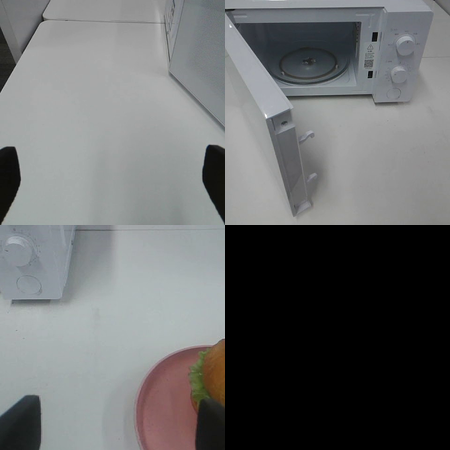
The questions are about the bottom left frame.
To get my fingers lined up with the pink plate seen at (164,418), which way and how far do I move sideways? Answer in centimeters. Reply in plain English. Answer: Best guess: 5.0cm to the right.
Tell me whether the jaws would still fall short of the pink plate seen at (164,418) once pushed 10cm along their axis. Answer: Yes.
